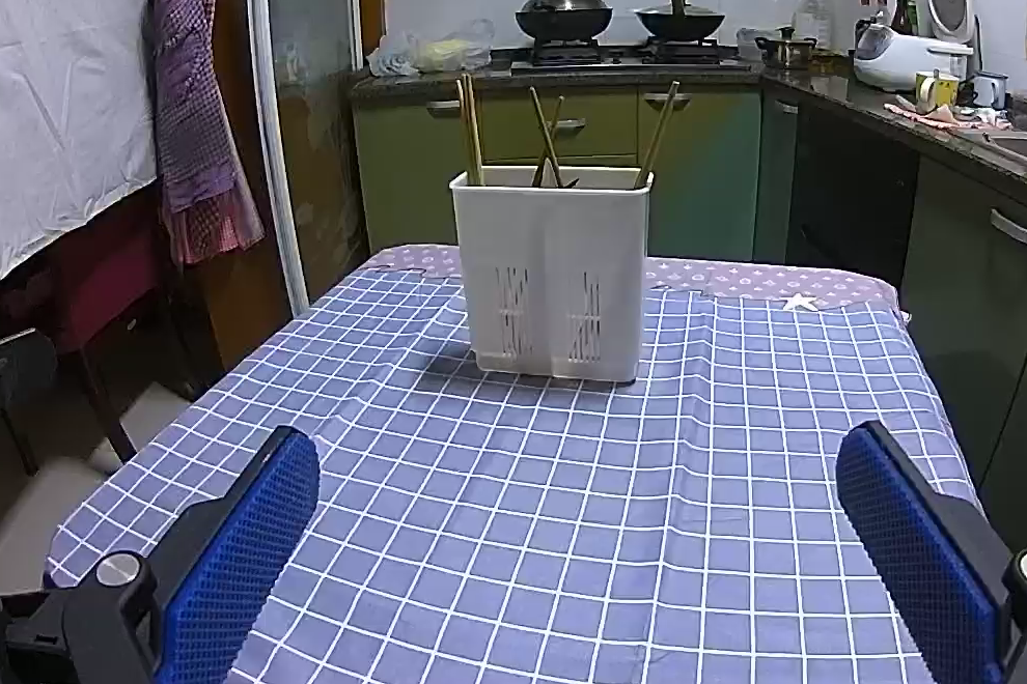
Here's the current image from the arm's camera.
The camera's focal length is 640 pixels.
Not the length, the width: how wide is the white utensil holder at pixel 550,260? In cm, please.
Approx. 13.8 centimetres
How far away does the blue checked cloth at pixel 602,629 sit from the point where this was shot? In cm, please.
Approx. 28.8 centimetres
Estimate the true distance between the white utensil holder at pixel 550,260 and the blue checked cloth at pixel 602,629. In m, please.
Approx. 0.263 metres
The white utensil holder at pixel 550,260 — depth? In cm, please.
Approx. 46.9 centimetres
